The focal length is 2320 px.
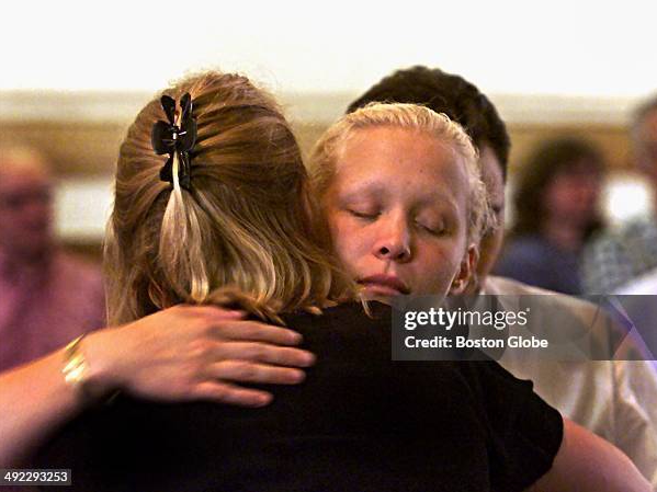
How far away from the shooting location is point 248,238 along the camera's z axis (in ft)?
7.79

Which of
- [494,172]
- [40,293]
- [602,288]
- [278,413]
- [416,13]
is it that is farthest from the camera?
[416,13]

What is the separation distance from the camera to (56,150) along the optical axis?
349 inches

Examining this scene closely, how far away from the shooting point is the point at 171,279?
244cm

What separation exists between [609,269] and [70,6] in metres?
2.99

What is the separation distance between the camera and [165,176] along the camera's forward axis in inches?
94.0

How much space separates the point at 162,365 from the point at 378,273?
498 mm

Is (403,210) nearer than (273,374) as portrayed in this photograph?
No

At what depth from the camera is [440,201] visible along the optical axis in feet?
9.11

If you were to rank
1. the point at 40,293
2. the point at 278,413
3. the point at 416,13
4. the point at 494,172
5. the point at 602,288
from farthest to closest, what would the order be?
the point at 416,13, the point at 602,288, the point at 40,293, the point at 494,172, the point at 278,413

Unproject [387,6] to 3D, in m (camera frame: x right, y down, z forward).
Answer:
(0.22, -0.88, 8.53)

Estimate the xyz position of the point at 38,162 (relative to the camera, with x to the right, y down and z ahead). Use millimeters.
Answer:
(-678, -195, 5434)

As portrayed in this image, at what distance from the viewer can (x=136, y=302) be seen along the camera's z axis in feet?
8.32

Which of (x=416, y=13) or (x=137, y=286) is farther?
(x=416, y=13)

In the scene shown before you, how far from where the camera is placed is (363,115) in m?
2.92

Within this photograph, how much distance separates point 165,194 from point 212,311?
0.16m

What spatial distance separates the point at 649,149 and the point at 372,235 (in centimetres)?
391

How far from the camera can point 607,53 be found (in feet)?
30.6

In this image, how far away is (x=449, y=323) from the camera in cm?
265

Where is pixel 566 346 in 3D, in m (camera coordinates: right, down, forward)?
(0.32, 0.14, 3.13)

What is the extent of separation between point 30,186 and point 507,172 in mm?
2052

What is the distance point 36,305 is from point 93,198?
409 centimetres
